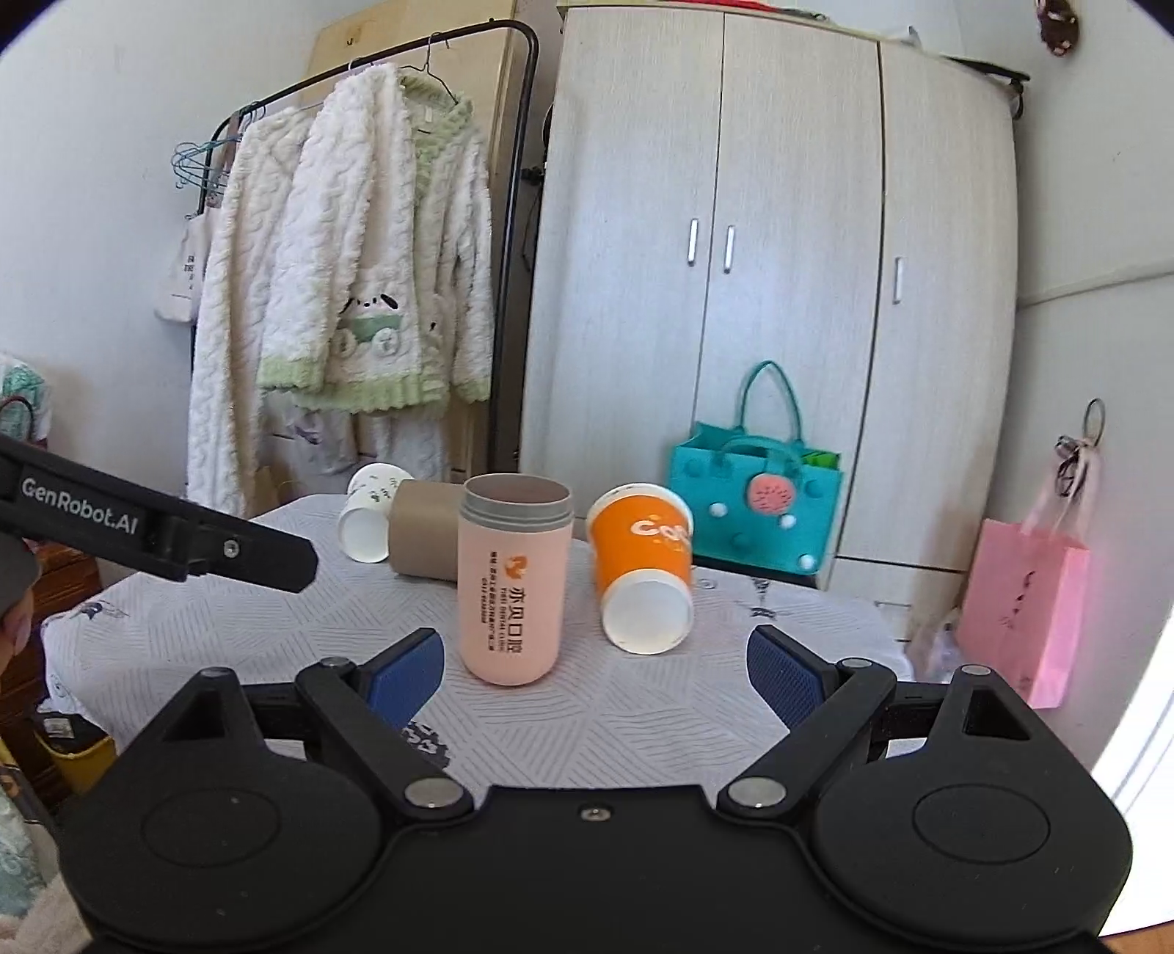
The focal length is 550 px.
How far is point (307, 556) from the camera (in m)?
0.156
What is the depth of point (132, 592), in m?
0.305
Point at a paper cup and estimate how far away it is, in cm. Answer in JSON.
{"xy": [637, 528], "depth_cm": 38.8}
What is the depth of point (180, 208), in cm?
96.3
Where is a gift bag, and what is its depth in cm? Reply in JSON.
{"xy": [760, 498], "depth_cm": 85.9}
